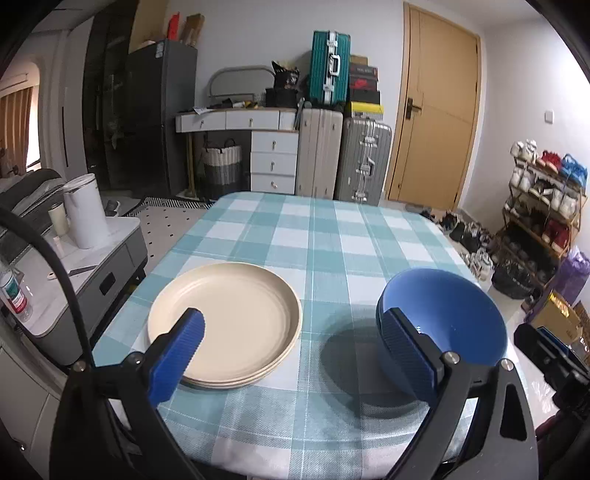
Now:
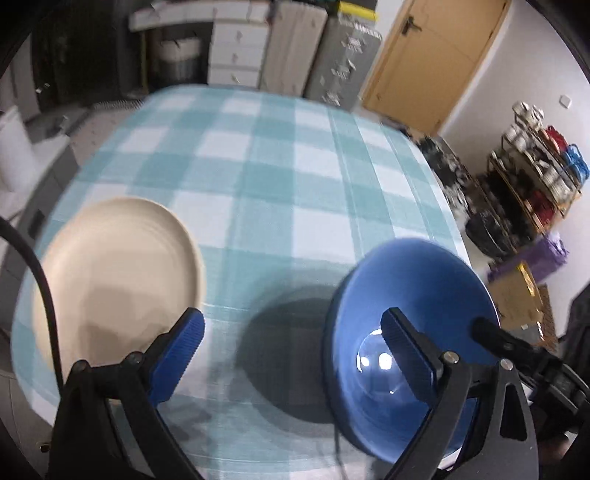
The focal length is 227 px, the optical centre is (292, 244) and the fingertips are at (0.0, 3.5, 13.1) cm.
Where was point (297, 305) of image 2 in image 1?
[357, 330]
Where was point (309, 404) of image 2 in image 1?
[374, 393]
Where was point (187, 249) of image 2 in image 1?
[287, 294]
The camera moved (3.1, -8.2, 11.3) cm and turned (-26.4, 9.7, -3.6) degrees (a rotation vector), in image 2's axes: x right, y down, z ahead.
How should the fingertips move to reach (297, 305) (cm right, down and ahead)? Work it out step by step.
Match in image 1: (357, 330)
Lens distortion: too large to triangulate
Estimated depth ~ 21.8 cm
Right of the camera ~ 0.4 cm
Down from the camera ~ 6.0 cm
Offset = (right, down, depth) - fingertips = (0.4, 6.0, 21.8) - (0.0, 3.5, 13.1) = (0.4, 2.5, 8.7) cm
Between the fingers? no
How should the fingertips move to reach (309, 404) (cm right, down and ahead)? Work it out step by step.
Match in image 1: (374, 393)
Lens distortion: significant, but it mostly cancels in the depth
Corrected for the turn = (374, 393) rotated by (26.4, -9.7, 3.6) degrees = (318, 271)
Disparity in y = 271 - 404 = -133 px
Pixels from centre = 271 - 244 = 27 px
Depth = (focal length * move down - pixels from centre * move ahead) / disparity = (227 * (-8.2) - 27 * 11.3) / (-133) = (-1861.4 - 305.1) / (-133) = -2166.5 / (-133) = 16.3 cm
Right of the camera ~ 1.4 cm
Down from the camera ~ 14.0 cm
Offset = (right, down, depth) - fingertips = (1.4, 14.0, 16.3) - (0.0, 3.5, 13.1) = (1.4, 10.5, 3.2) cm
Between the fingers? no
